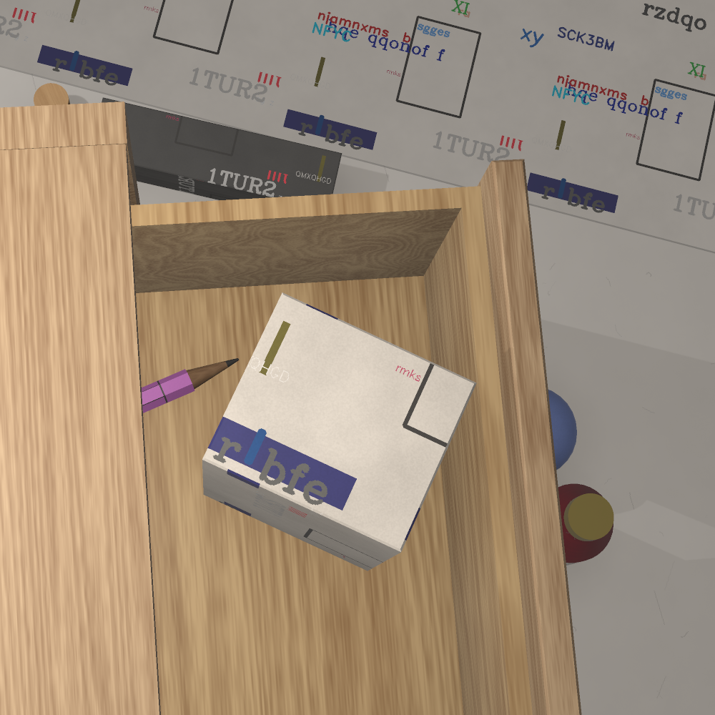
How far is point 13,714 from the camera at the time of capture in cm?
52.4

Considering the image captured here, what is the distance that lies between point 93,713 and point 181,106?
1678 mm

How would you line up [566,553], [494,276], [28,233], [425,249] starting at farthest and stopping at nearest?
[566,553] > [425,249] > [494,276] > [28,233]

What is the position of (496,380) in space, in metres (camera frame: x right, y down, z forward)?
(0.051, 0.008, 0.602)

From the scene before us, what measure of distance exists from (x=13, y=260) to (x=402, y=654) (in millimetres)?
251

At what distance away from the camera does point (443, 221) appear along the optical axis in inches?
24.83

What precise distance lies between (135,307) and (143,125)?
0.658 m

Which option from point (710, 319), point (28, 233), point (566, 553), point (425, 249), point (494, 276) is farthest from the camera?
point (710, 319)

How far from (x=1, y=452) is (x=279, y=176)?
0.675m

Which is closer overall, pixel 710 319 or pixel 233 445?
pixel 233 445

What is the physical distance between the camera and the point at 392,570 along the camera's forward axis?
697 millimetres

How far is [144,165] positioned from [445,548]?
0.564 m

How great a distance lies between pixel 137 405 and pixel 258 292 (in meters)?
0.177

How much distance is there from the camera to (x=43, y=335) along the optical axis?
1.794 feet

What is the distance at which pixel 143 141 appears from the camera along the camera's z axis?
1.186 m

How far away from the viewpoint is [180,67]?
7.048 ft

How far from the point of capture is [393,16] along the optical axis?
7.177 ft

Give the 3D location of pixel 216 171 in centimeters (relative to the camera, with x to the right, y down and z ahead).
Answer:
(-10.2, -13.5, 118.7)

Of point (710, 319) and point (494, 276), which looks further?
point (710, 319)

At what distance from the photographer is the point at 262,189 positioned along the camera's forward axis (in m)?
1.188

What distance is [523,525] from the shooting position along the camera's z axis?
577 mm

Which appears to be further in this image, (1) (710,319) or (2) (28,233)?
(1) (710,319)

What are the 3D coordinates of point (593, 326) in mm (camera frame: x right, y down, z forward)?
(178, -23, 1234)
